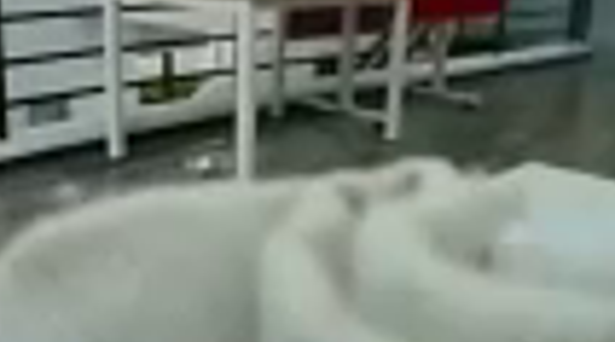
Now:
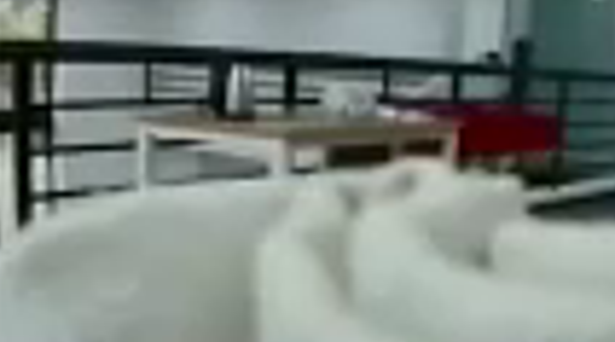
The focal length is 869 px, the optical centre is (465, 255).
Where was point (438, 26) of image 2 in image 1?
out of view
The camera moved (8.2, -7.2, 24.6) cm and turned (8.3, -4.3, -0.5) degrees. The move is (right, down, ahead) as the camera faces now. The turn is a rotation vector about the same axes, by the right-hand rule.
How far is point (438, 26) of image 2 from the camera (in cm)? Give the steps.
In image 1: out of view, so can't triangulate
Estimated depth ≈ 520.3 cm
